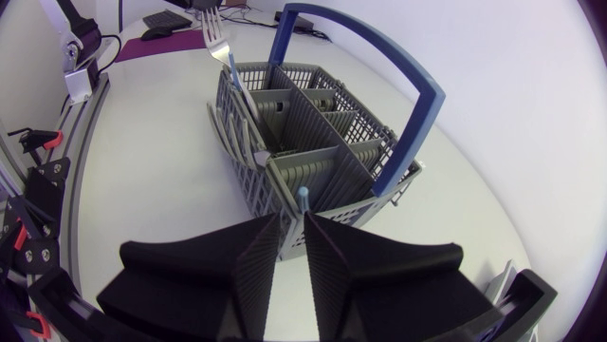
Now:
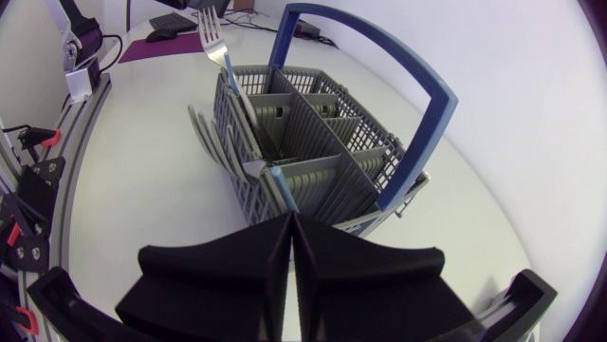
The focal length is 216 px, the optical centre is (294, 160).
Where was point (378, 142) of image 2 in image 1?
[374, 134]
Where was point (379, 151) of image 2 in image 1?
[375, 143]
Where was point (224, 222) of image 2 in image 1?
[229, 213]
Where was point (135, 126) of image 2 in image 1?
[136, 124]
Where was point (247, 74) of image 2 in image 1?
[247, 71]
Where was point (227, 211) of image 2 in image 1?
[230, 201]
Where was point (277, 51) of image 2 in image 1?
[276, 49]
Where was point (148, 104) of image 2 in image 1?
[148, 102]
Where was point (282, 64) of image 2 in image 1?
[281, 60]
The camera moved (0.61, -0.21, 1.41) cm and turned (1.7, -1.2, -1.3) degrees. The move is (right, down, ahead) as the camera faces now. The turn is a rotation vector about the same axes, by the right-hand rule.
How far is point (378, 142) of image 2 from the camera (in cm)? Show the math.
Same point in image 1: (374, 134)
Lens distortion: small
Without the rotation = (374, 134) rotated by (-1.7, 1.2, 1.3) degrees = (379, 142)
Shift in x = 379 - 378 = 1 px, too small to triangulate
Depth ~ 22.4 cm
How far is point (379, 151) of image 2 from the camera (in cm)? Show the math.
Same point in image 1: (375, 143)
Lens distortion: small
Without the rotation = (375, 143) rotated by (-1.7, 1.2, 1.3) degrees = (380, 151)
Shift in x = 380 - 379 = 1 px, too small to triangulate
Depth ~ 20.9 cm
